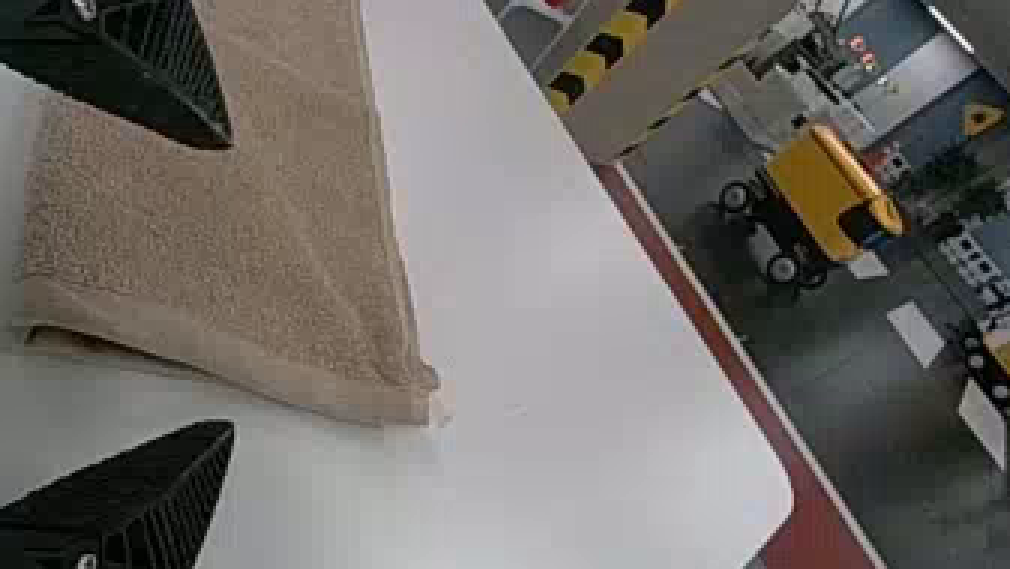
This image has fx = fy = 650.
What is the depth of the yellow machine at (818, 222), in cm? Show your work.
Real span ≈ 72.3 cm
Endpoints: (776, 158), (845, 263)
Apparent span = √((845 − 776)² + (263 − 158)²) = 126 px
Depth = focal length × real span / apparent span = 650 × 72.3 / 126 = 373.0 cm
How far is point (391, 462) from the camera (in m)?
0.266
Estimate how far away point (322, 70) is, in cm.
39.3
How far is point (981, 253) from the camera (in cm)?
1027.9
